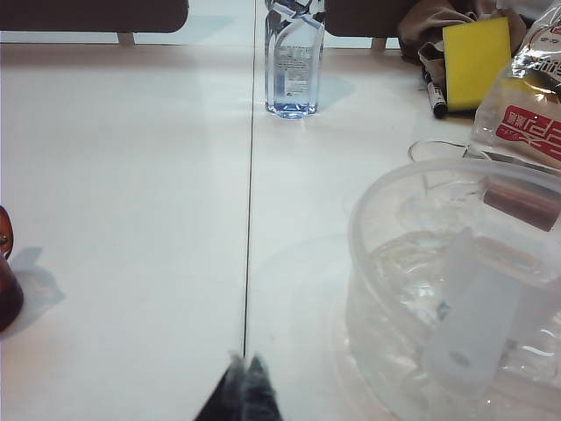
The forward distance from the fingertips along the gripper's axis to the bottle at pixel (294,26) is 14.4 inches.
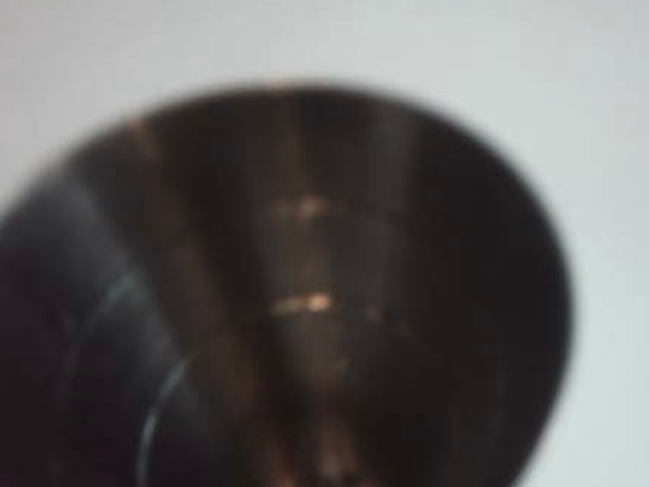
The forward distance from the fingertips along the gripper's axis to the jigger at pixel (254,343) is 3.2 inches.
